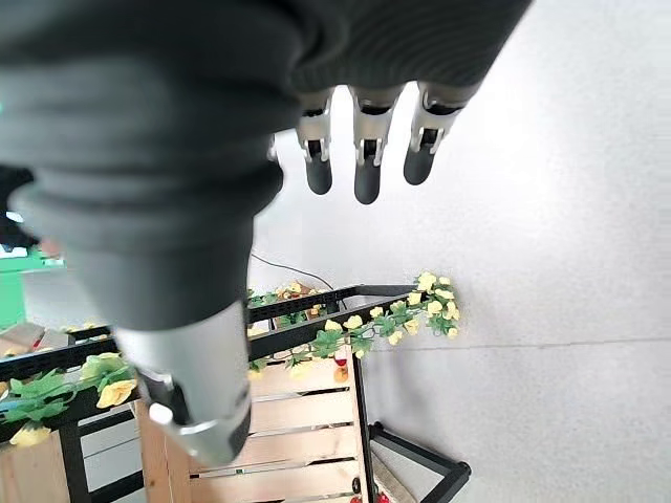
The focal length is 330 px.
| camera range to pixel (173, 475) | 22.4 in. |
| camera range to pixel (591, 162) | 22.2 in. |
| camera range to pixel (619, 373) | 22.2 in. |
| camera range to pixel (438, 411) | 33.2 in. |
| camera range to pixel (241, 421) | 3.3 in. |
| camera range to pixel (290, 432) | 25.4 in. |
